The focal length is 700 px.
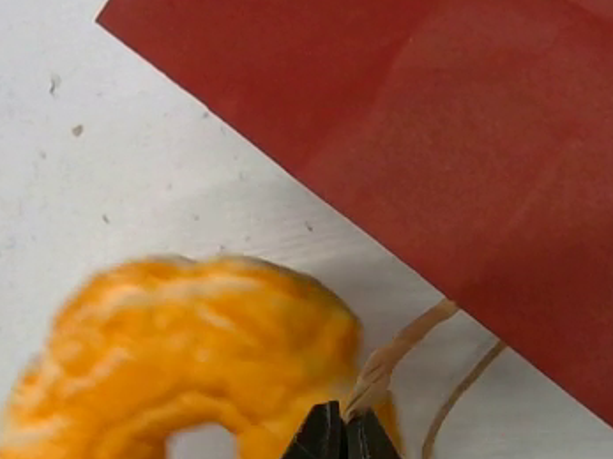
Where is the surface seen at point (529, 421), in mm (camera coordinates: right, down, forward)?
(95, 81, 284)

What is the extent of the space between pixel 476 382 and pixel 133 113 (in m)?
0.209

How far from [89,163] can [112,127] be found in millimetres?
22

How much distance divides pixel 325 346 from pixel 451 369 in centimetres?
11.2

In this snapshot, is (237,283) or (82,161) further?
(82,161)

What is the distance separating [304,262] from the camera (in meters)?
0.321

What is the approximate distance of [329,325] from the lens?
206 millimetres

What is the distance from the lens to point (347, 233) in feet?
1.032

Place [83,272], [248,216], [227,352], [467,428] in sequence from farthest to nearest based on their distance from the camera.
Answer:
1. [83,272]
2. [248,216]
3. [467,428]
4. [227,352]

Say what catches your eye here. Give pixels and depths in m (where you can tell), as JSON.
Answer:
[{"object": "doughnut", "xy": [179, 380], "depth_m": 0.202}, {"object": "bag", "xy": [566, 133]}]

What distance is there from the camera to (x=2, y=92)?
14.98 inches

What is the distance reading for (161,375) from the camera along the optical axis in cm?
20.3

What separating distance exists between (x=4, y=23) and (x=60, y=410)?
0.820 feet

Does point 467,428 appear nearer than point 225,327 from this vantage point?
No

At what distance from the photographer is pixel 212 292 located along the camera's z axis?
20.6 centimetres

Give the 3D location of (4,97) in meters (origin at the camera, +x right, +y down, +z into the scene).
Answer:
(-0.157, -0.068, 0.380)

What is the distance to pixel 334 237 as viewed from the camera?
0.317 metres

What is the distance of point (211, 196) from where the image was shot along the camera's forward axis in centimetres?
33.8
